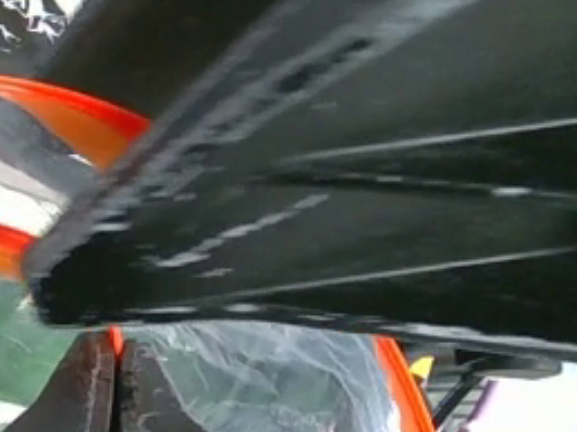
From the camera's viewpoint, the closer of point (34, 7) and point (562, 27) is point (562, 27).
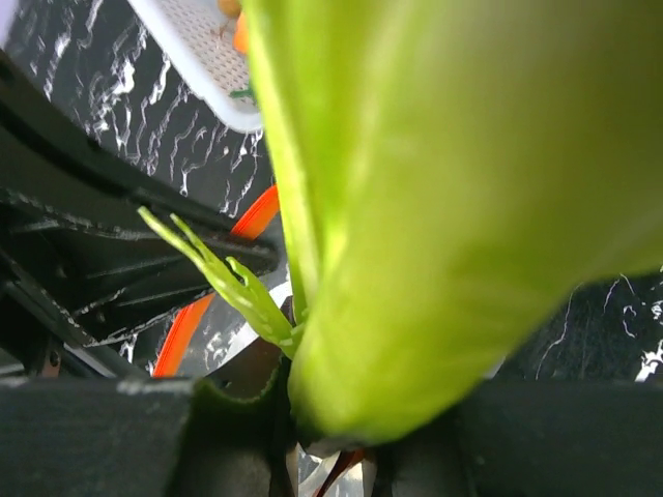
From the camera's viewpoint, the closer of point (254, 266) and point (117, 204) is point (117, 204).
